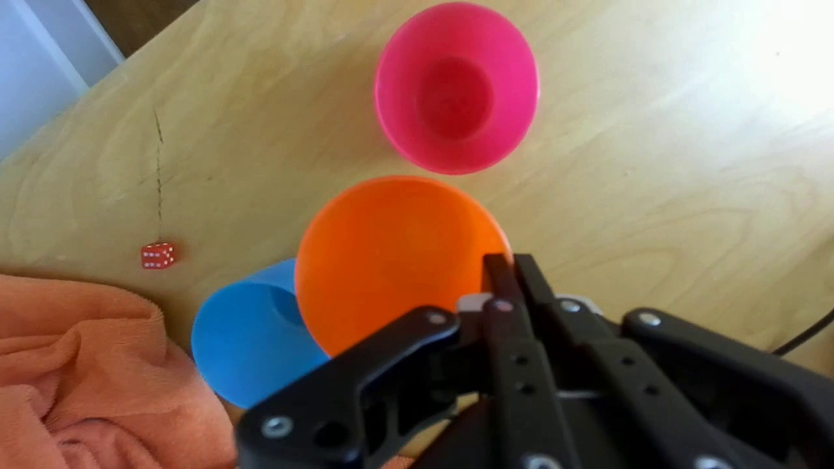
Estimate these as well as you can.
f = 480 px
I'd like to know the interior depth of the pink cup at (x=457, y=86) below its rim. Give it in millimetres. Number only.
82
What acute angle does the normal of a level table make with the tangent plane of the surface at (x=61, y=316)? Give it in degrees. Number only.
82
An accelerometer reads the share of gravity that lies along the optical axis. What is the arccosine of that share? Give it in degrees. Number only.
14
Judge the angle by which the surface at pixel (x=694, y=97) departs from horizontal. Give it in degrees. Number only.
0
